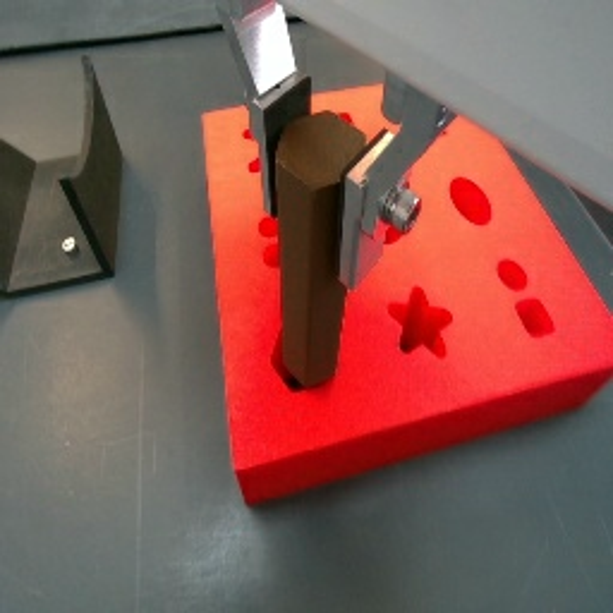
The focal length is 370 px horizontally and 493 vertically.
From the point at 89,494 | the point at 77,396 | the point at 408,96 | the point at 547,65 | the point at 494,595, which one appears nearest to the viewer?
the point at 547,65

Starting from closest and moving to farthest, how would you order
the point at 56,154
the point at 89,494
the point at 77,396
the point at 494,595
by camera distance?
the point at 494,595 < the point at 89,494 < the point at 77,396 < the point at 56,154

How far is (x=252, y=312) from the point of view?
0.22m

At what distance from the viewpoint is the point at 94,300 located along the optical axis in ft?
0.93

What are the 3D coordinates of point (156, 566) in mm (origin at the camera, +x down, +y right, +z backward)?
(108, -79, -204)

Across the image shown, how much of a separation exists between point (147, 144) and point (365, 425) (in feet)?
1.00

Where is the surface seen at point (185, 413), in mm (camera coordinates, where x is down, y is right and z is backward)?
(53, -75, -245)

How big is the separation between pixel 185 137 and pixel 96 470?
0.25 m

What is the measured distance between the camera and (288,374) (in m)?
0.25

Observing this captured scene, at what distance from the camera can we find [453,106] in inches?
2.89

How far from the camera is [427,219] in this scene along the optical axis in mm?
257

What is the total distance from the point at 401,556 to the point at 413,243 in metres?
0.14

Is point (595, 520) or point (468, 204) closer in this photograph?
point (595, 520)

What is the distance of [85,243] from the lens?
0.30 meters

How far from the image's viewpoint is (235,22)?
0.372 feet

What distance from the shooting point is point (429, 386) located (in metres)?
0.20

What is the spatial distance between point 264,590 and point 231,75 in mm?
390

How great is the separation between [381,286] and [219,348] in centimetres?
11.8

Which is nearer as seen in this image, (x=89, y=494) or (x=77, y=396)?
(x=89, y=494)

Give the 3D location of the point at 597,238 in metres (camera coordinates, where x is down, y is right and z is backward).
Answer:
(-0.044, 0.255, -0.317)

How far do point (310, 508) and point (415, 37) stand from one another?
0.642 feet

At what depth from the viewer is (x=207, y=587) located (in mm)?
200
